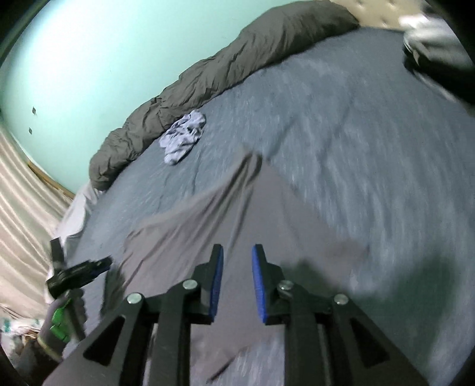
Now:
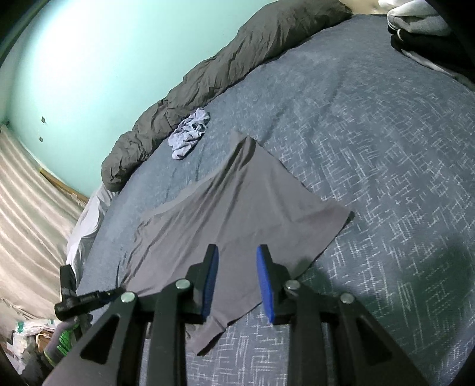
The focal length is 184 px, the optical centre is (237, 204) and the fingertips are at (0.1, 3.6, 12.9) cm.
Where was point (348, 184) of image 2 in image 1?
[363, 219]
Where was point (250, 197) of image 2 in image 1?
[258, 222]
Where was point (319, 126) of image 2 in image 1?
[332, 148]
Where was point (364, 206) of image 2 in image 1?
[379, 244]
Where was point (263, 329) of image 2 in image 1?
[276, 360]
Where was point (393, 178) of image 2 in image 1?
[407, 215]
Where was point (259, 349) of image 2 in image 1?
[273, 378]
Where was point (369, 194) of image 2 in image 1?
[384, 231]
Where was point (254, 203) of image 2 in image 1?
[263, 230]
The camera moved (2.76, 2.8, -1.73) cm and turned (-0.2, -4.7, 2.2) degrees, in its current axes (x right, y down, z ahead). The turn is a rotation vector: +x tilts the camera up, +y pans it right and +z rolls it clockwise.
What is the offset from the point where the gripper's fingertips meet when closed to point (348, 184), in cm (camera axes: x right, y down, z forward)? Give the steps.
Match in image 1: (363, 219)
Lens distortion: too large to triangulate
Depth by eye ≈ 15.4 cm
Right of the camera ≈ 10.7 cm
Down from the camera ≈ -1.9 cm
Offset = (right, down, depth) - fingertips = (10.7, -1.9, 15.4) - (0.1, 3.6, 12.9) = (10.6, -5.5, 2.5) cm
Would the fingertips close on that exact spot? no
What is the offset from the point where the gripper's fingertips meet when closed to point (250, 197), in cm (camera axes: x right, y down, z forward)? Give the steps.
Match in image 1: (258, 222)
Lens distortion: small
Corrected for the turn = (258, 222) rotated by (0.2, 4.7, -2.2) degrees = (274, 220)
Parallax in x = 274 - 250 = 24 px
Pixels from centre = 274 - 237 = 37 px
Depth = (focal length × move right - pixels from centre × move ahead) / parallax = (184 × 2.76 - 37 × (-1.73)) / 24 = (507.84 - (-64.01)) / 24 = 571.85 / 24 = 23.8 cm
Right of the camera = (x - centre x) × depth / focal length = (250 - 237) × 23.8 / 184 = 1.7 cm
Down from the camera = (y - centre y) × depth / focal length = (197 - 204) × 23.8 / 184 = -0.9 cm
Offset = (right, down, depth) - fingertips = (1.7, -0.9, 23.8) - (0.1, 3.6, 12.9) = (1.6, -4.5, 10.9) cm
Would the fingertips close on that exact spot? no
